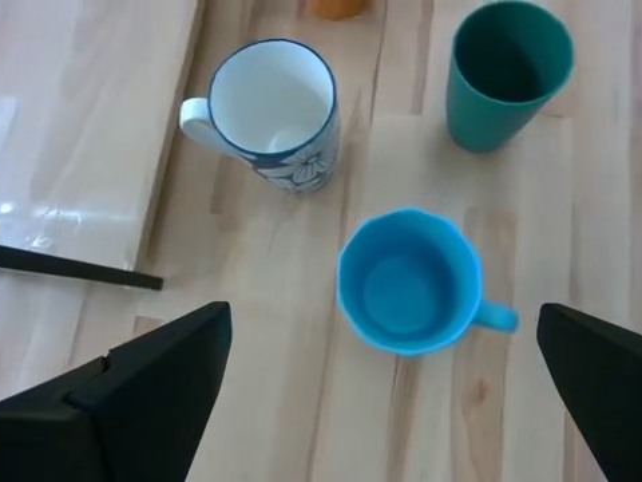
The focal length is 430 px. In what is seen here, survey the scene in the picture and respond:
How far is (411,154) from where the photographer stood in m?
0.373

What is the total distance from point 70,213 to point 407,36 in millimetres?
327

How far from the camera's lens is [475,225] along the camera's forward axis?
1.158ft

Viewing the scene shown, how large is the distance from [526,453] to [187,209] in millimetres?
337

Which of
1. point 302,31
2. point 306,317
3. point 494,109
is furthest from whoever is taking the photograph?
point 302,31

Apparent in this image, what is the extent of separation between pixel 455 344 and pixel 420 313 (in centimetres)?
3.7

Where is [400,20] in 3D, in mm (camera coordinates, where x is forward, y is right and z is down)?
(402, 75, -206)

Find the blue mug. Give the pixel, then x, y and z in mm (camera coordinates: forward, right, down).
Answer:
[411,283], at (344, 73, 34)

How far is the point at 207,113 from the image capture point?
0.955 feet

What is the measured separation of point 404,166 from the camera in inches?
14.63

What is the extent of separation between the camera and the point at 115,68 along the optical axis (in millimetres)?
376

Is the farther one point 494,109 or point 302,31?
point 302,31

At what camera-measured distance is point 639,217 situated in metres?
0.336

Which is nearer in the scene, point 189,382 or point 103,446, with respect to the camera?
point 103,446

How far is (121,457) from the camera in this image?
0.066 m

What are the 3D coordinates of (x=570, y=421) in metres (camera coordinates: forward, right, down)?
(0.312, 0.188, 0.136)

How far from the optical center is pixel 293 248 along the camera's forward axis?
0.368 metres

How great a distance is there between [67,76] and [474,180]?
14.03 inches
